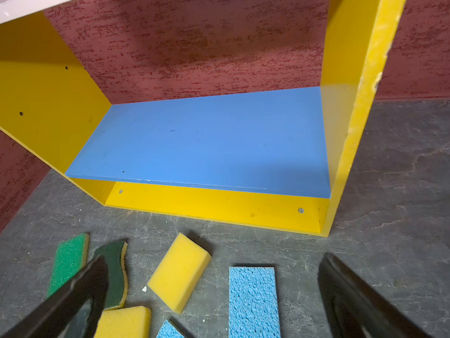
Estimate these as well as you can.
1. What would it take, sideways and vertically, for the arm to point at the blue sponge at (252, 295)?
right: 2.6 in, down: 10.2 in
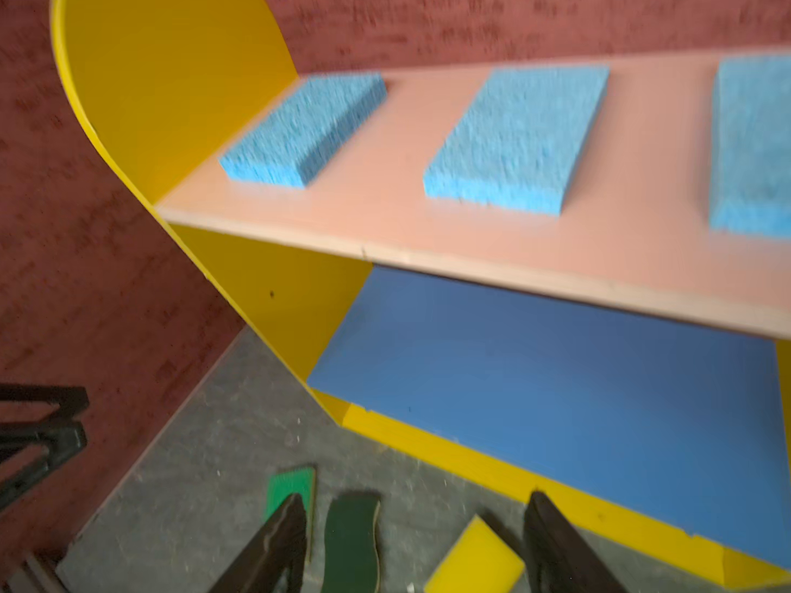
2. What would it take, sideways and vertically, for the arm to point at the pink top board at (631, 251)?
right: 3.7 in, up: 1.5 in
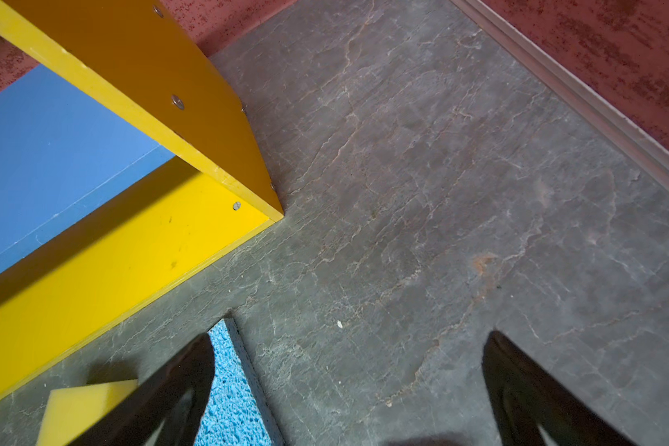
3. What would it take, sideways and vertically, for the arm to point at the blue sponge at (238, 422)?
left: 3.4 in, down: 6.4 in
